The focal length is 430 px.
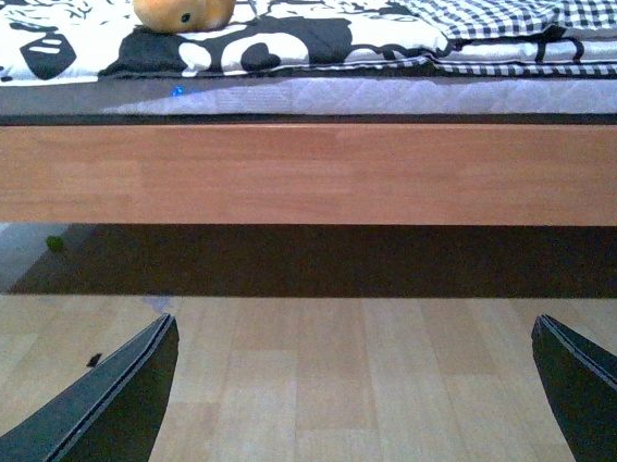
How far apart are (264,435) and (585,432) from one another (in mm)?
656

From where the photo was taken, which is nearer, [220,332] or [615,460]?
[615,460]

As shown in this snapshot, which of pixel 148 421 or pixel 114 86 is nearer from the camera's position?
pixel 148 421

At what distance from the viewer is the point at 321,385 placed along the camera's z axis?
29.60 inches

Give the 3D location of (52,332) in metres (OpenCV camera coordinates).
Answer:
(-0.504, 0.200, 0.855)

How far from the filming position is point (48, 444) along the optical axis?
63 millimetres

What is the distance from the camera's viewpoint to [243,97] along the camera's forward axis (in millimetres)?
650

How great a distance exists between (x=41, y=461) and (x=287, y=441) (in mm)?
662

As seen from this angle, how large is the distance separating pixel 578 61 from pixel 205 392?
2.628 feet

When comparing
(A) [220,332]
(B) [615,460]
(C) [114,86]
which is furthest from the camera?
(A) [220,332]

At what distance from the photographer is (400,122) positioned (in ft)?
2.168

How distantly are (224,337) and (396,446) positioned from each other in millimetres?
382

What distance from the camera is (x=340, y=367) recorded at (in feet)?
2.581

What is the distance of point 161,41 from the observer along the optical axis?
651mm

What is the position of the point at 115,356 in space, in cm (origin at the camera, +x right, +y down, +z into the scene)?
(-3.7, 2.4, 8.4)

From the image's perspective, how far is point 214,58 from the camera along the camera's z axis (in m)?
0.626

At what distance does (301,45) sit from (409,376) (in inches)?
22.88

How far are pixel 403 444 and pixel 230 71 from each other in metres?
0.614

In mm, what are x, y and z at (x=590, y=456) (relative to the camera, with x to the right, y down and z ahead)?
(54, 43, 81)

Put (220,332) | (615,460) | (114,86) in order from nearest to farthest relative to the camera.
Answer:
(615,460)
(114,86)
(220,332)

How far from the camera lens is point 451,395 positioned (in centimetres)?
72.8

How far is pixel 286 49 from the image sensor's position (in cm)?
63.1

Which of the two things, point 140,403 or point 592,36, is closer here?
point 140,403
